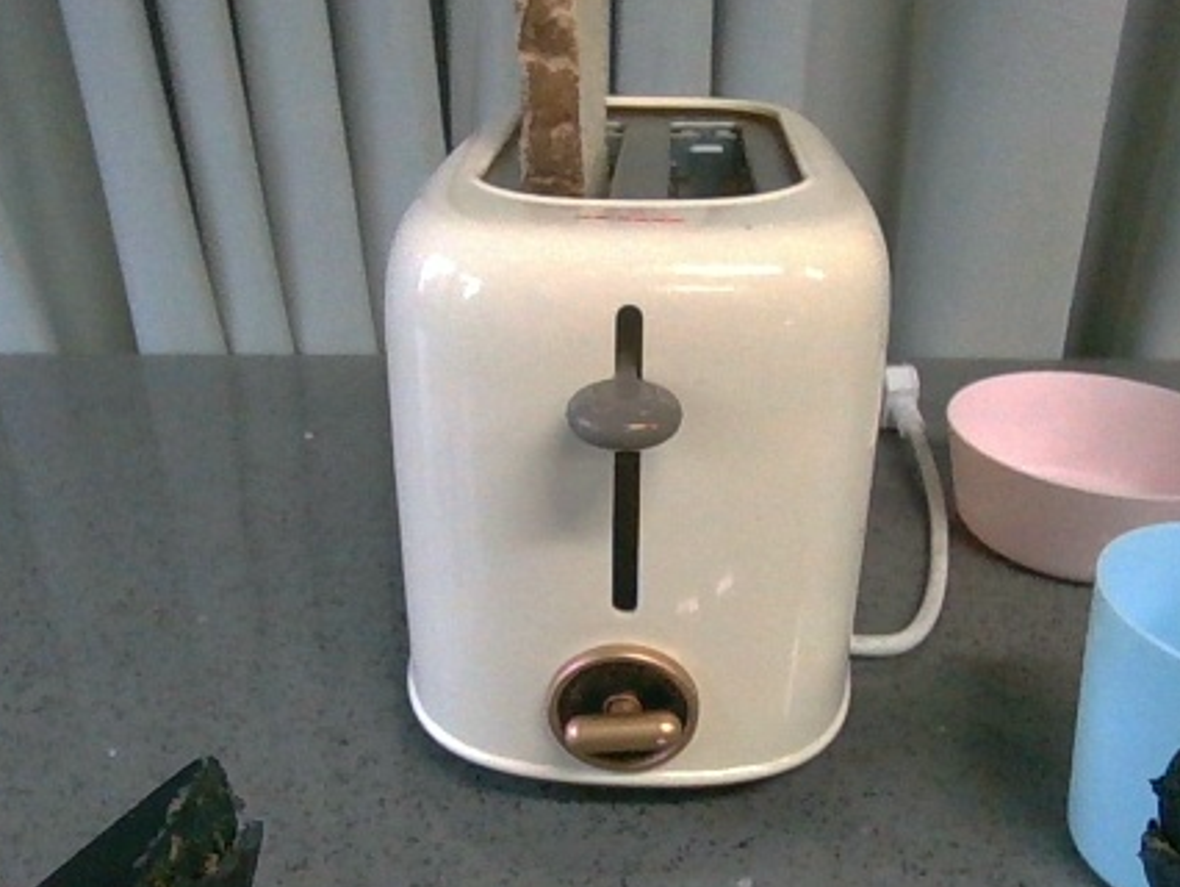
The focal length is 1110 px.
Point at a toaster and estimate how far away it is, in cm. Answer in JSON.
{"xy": [638, 370], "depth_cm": 24.6}
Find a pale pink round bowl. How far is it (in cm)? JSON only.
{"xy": [1137, 458], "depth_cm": 47.4}
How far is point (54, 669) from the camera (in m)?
0.375
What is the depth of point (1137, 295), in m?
0.636
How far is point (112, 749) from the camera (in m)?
0.339
